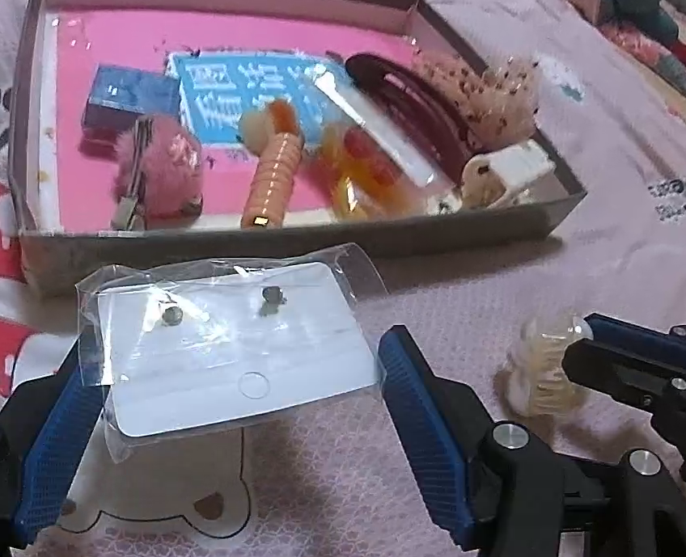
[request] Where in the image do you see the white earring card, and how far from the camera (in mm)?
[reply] 235,344, 114mm
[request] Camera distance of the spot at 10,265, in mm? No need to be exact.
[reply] 159
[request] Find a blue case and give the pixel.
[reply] 126,96
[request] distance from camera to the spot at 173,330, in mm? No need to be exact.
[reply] 111
